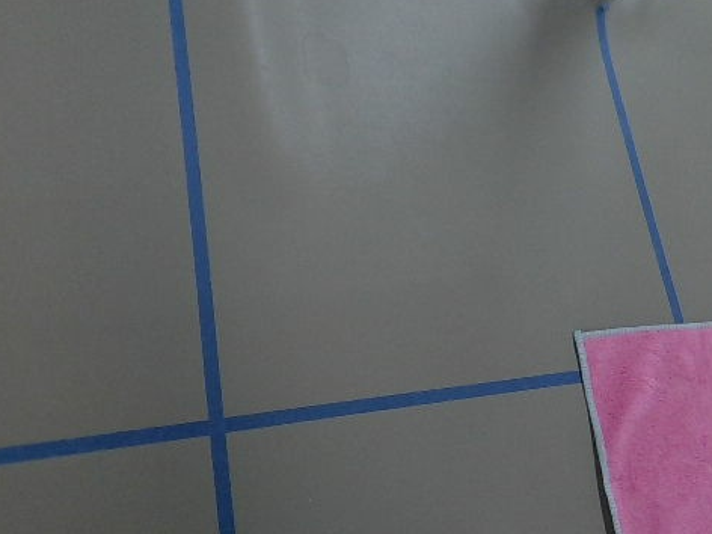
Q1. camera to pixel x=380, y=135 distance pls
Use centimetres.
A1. 56.8 centimetres.

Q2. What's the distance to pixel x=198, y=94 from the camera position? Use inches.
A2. It's roughly 20.9 inches from the lens.

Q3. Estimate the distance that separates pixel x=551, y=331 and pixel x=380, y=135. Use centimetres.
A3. My estimate is 21.1 centimetres.

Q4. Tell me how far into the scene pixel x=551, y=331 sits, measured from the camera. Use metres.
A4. Roughly 0.563 metres from the viewpoint.

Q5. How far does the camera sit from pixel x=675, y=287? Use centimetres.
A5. It's roughly 61.3 centimetres from the lens.

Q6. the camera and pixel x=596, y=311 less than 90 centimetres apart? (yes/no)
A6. Yes.

